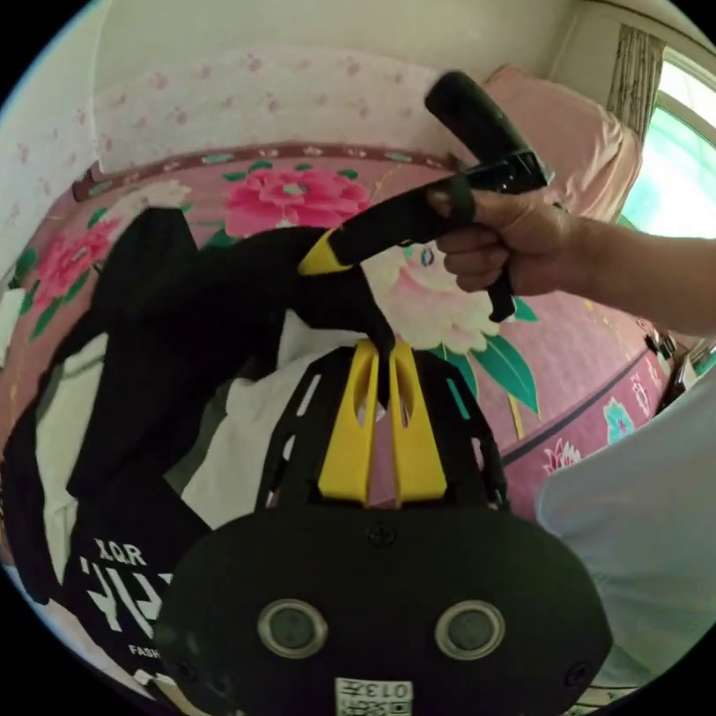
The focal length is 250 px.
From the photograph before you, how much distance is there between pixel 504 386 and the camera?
42.2cm

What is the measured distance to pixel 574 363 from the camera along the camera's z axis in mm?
485

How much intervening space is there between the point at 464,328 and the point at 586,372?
0.389 m

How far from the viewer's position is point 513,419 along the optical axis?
385 mm

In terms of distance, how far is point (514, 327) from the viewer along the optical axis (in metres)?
0.516

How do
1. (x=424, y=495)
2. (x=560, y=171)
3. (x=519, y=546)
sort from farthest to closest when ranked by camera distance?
(x=560, y=171) → (x=424, y=495) → (x=519, y=546)

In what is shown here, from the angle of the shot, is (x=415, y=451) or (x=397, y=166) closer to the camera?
(x=415, y=451)

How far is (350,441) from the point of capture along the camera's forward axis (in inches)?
3.00

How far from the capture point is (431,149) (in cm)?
128.3

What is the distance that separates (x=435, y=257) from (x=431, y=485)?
26.13 inches

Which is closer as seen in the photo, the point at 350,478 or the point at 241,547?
the point at 241,547

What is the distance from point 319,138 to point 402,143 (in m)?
0.549

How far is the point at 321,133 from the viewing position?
3.563 ft

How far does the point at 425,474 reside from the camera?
0.214 ft

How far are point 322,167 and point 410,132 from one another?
0.826 meters

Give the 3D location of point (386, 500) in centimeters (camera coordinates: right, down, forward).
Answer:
(3.2, 18.3, 28.9)

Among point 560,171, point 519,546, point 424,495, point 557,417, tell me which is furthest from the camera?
point 560,171

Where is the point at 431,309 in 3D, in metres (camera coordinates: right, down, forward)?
(0.157, -0.103, 0.505)

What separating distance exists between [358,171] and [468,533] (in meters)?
1.245

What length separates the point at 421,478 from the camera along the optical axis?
0.212ft

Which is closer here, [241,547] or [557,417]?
[241,547]

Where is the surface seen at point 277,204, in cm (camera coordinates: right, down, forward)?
(-26.4, -47.5, 67.5)

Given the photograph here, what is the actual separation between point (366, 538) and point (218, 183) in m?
1.146
